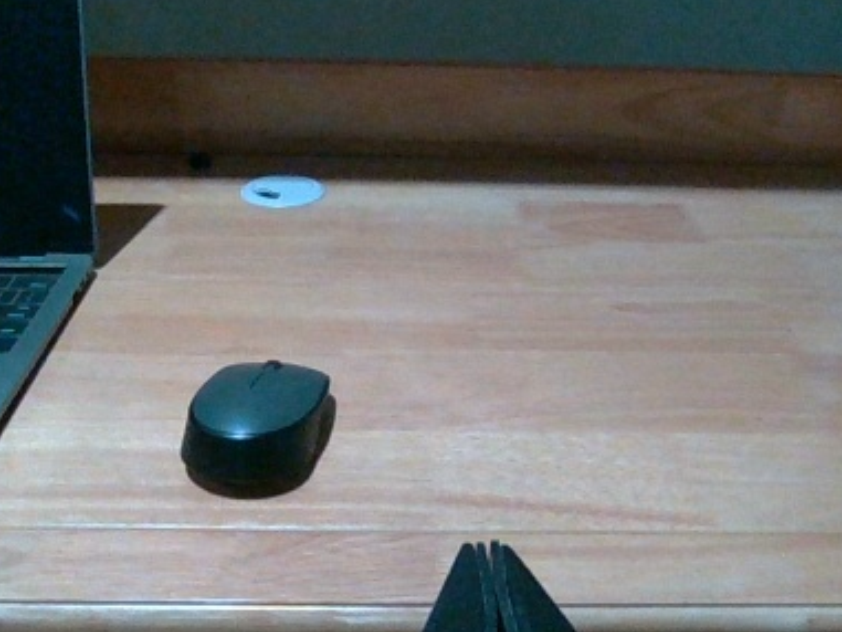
the mouse width, estimated ... 6.5 centimetres
the mouse camera distance ... 38.3 centimetres
